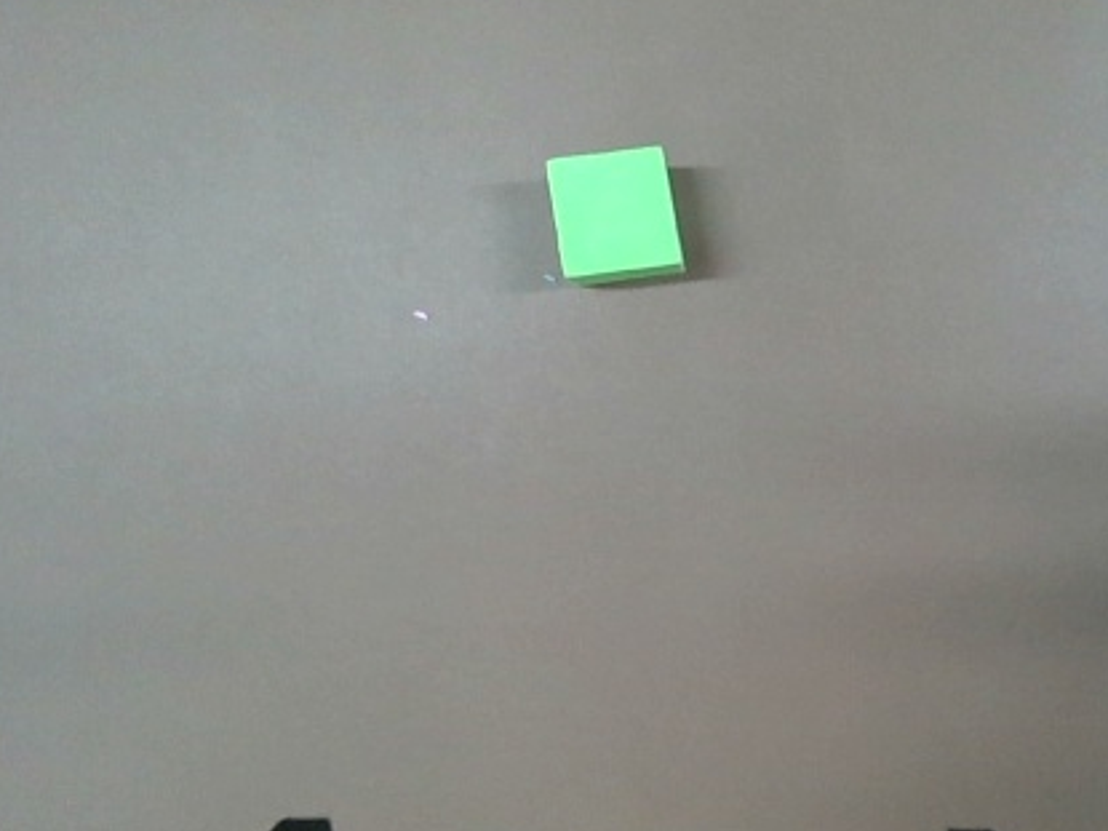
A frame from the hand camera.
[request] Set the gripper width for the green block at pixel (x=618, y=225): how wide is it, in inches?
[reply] Somewhere near 2.3in.
